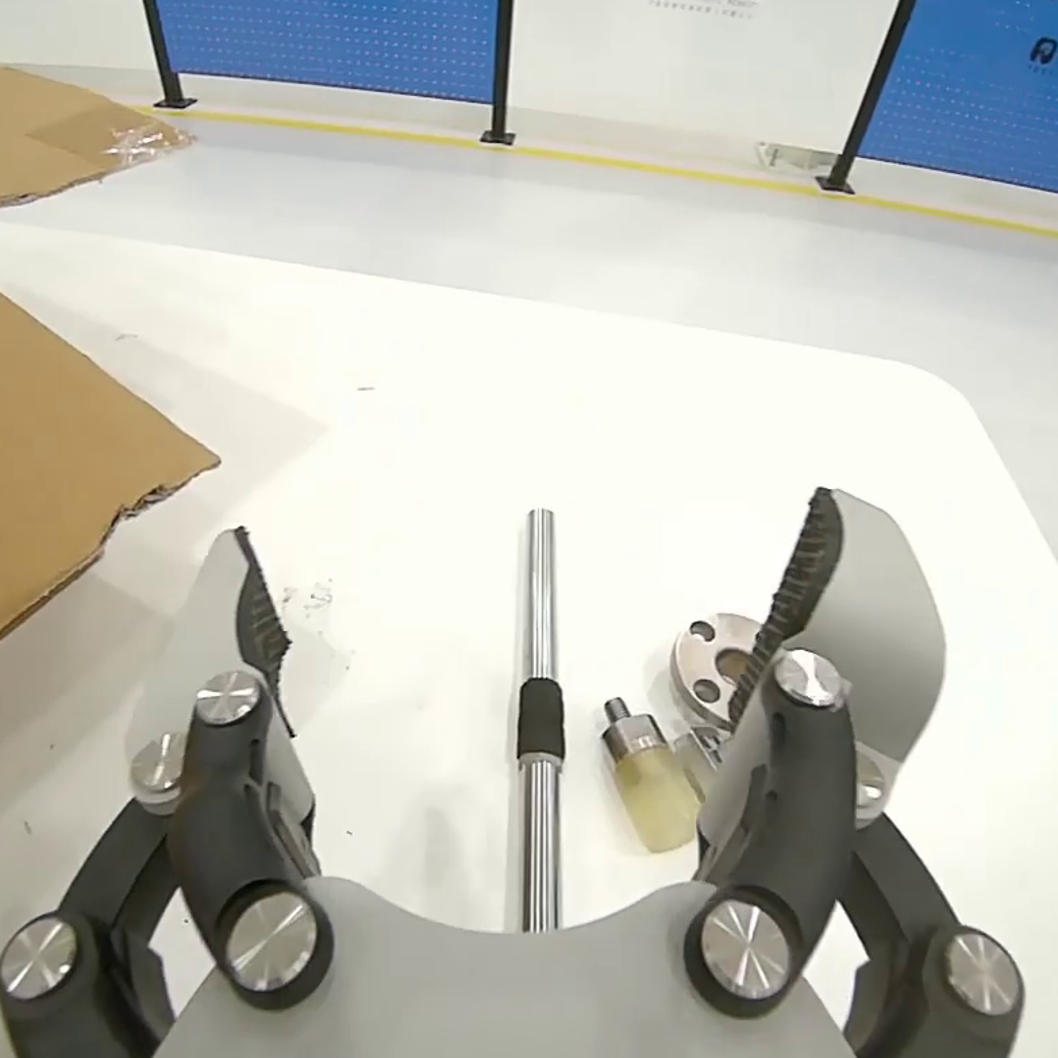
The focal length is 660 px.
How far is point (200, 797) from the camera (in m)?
0.076
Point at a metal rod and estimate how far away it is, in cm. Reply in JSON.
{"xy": [543, 619], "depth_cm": 31.2}
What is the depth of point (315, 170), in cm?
229.2
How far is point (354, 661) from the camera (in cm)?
29.3
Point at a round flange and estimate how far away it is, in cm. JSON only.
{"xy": [707, 654], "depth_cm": 28.5}
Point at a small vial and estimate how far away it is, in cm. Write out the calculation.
Pixel: (643, 776)
Edges: (610, 700), (683, 845)
Span in the image = √((683 - 610)² + (845 - 700)²) = 162 px
Actual span ≈ 6.2 cm
Distance = focal length × actual span / span in the image = 660 × 6.2 / 162 = 25.3 cm
